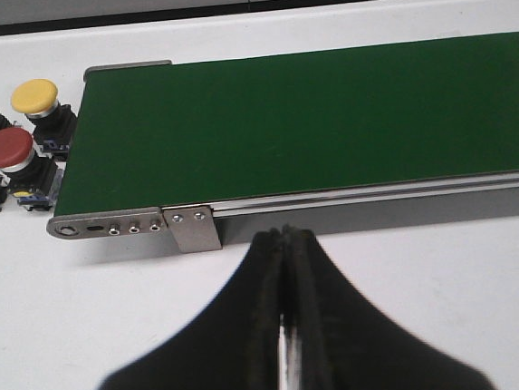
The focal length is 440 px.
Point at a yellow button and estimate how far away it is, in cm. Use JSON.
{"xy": [35, 96], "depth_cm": 37.6}
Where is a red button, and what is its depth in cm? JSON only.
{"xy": [11, 142], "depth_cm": 34.6}
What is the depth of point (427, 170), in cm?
32.4
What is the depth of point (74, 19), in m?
0.55
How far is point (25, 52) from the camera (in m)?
0.53
